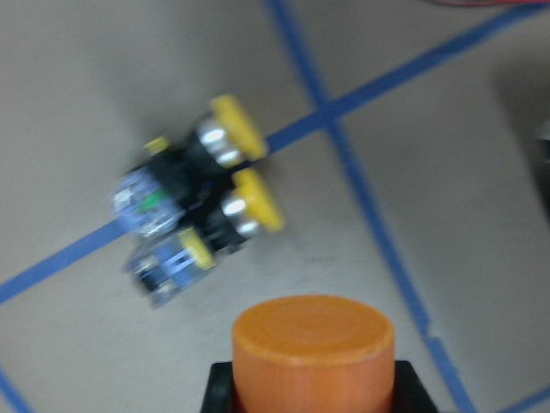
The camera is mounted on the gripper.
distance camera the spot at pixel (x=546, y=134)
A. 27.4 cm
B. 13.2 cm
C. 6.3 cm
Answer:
A. 27.4 cm
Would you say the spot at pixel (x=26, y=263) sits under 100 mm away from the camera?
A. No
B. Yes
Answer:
A. No
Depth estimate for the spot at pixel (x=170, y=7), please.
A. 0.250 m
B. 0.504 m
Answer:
A. 0.250 m
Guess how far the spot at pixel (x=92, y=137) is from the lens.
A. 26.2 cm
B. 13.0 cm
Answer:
A. 26.2 cm
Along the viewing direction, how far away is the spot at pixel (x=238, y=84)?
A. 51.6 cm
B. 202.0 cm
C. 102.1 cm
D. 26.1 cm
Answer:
D. 26.1 cm
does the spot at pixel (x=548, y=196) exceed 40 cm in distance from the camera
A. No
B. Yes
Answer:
A. No
